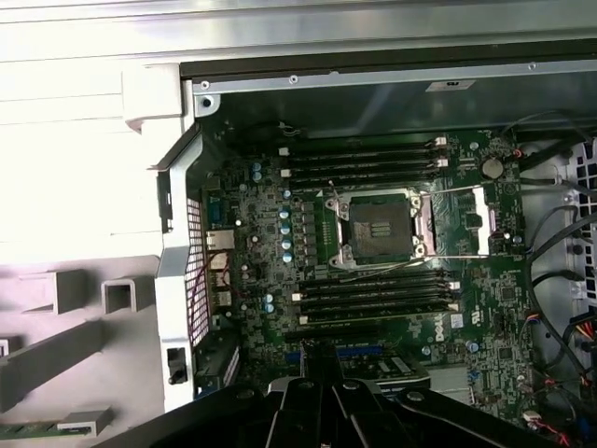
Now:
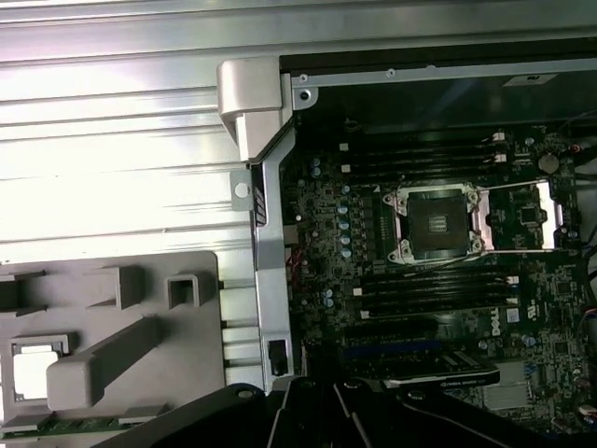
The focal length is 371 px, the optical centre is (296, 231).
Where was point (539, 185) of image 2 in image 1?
[475, 190]
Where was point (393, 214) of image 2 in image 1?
[335, 218]
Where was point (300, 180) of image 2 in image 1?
[242, 185]
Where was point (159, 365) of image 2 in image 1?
[103, 369]
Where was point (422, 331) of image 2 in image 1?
[364, 337]
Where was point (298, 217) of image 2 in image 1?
[238, 222]
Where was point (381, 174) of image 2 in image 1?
[323, 178]
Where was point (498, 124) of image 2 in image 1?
[443, 128]
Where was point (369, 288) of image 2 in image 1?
[311, 293]
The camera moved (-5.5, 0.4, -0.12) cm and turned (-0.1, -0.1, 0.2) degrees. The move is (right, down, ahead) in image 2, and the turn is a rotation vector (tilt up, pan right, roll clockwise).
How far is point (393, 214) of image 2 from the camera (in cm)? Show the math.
In image 1: (335, 218)
Lens distortion: small
With the camera's turn undone = (335, 218) rotated by (0.1, 0.1, -0.2) degrees = (336, 217)
Parallax in x = 336 - 393 = -57 px
Pixels from centre = 336 - 296 = 40 px
Depth = (focal length * move right - pixels from centre * move ahead) / parallax = (371 * (-5.5) - 40 * (-0.12)) / (-57) = (-2040.5 - (-4.8)) / (-57) = -2035.7 / (-57) = 35.7 cm
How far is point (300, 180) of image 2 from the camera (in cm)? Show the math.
In image 1: (242, 185)
Lens distortion: small
With the camera's turn undone = (242, 185) rotated by (0.1, 0.1, -0.2) degrees = (242, 185)
Parallax in x = 242 - 300 = -58 px
Pixels from centre = 242 - 296 = -54 px
Depth = (focal length * move right - pixels from centre * move ahead) / parallax = (371 * (-5.5) - (-54) * (-0.12)) / (-58) = (-2040.5 - 6.48) / (-58) = -2046.98 / (-58) = 35.3 cm
